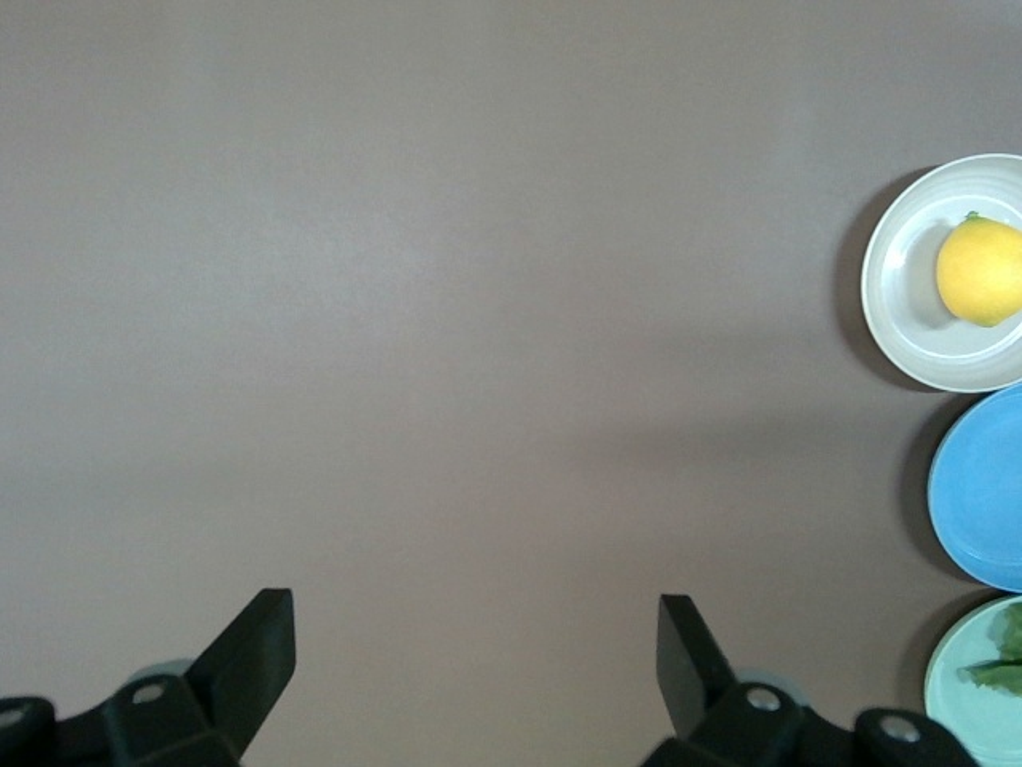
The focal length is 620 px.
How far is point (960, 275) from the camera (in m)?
0.495
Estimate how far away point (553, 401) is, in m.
0.564
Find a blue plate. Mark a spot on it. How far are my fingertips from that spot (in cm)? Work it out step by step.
Where the fingertips would meet: pixel (477, 624), depth ≈ 16.4 cm
Blue plate: pixel (978, 464), depth ≈ 55.9 cm
Ahead = object depth − fingertip depth = 55.9 − 16.4 = 39.5 cm
Right of the fingertips ≈ 43.2 cm
Down from the fingertips ≈ 0.5 cm
Distance = √(ahead² + right² + down²) = √(39.5² + 43.2² + 0.5²) = 58.5 cm
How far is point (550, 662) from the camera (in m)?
0.600
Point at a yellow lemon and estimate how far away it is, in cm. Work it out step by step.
Pixel: (981, 254)
Edge pixels: (978, 214), (978, 325)
Size in pixels = 325 − 214 = 111 px
Real size ≈ 8.9 cm
Depth = focal length × real size ÷ size in pixels = 620 × 8.9 ÷ 111 = 49.7 cm
